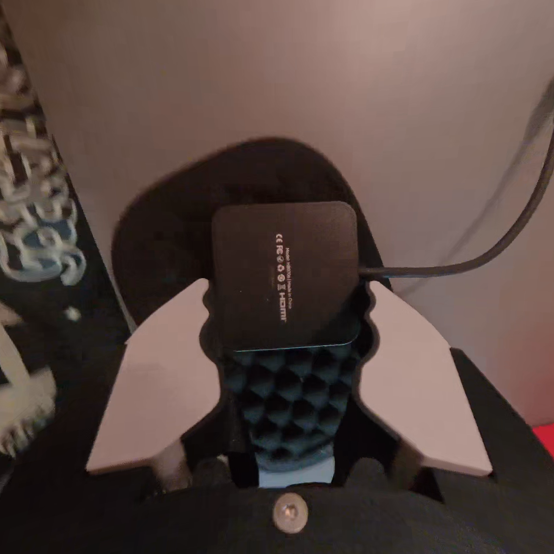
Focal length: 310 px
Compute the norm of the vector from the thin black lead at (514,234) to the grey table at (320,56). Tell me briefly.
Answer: About 13.1 centimeters.
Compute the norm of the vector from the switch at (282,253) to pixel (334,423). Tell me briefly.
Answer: About 10.8 centimeters.
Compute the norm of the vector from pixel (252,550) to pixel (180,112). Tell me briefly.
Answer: About 16.6 centimeters.
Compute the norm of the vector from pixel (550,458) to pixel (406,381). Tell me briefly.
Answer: About 3.1 centimeters.
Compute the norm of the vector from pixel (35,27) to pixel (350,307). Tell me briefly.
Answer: About 17.6 centimeters.
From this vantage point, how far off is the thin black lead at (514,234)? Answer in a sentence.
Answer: It's 15.4 centimeters away.
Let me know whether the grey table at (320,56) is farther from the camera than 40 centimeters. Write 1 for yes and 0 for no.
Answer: 0
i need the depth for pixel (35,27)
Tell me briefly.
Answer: 14.1 centimeters.
